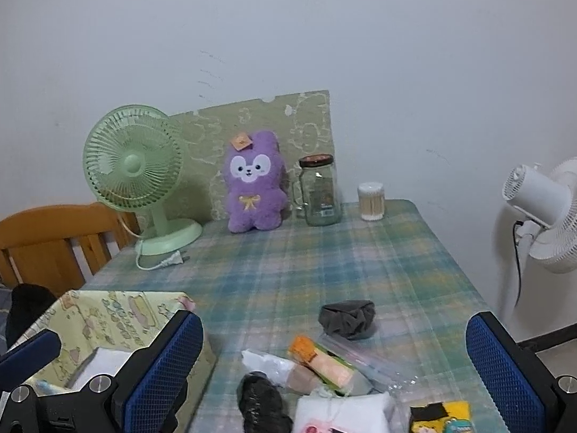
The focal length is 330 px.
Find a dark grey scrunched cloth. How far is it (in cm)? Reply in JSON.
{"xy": [349, 317], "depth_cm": 32.7}
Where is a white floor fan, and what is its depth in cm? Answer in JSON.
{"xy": [568, 204], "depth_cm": 60.0}
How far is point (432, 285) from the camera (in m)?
0.440
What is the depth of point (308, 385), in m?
0.276
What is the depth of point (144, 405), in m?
0.062
